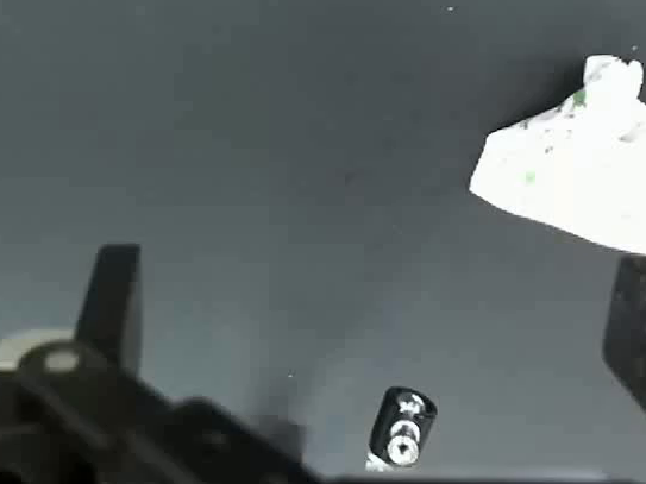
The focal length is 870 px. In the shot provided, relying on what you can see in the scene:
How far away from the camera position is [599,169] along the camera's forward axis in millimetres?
600

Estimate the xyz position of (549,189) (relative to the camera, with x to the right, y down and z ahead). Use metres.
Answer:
(0.157, -0.038, 0.637)

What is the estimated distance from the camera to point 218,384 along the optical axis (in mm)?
798

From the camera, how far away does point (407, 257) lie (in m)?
0.703

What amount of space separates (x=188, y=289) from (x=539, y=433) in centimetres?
32.6

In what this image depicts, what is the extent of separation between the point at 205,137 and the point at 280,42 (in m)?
0.098

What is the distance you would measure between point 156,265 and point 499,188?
0.934ft

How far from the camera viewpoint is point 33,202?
70.8 centimetres

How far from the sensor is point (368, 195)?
2.219 ft

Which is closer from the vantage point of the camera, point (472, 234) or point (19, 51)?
point (19, 51)

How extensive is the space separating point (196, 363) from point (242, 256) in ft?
0.419

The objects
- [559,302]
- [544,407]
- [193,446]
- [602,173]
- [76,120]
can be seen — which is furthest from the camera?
[544,407]

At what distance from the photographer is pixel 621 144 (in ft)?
1.883

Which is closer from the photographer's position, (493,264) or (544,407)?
(493,264)

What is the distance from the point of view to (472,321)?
2.404 feet

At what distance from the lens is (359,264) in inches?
28.02

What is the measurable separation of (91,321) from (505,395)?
0.681 meters

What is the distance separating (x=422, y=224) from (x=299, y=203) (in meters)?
0.096

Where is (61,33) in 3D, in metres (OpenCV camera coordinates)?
(-0.194, -0.155, 0.623)

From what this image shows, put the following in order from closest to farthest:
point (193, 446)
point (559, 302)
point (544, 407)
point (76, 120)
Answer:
point (193, 446) → point (76, 120) → point (559, 302) → point (544, 407)

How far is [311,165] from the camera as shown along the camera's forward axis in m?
0.666

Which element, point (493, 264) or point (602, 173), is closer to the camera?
point (602, 173)

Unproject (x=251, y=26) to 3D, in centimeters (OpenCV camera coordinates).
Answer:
(-5.1, -15.3, 60.9)
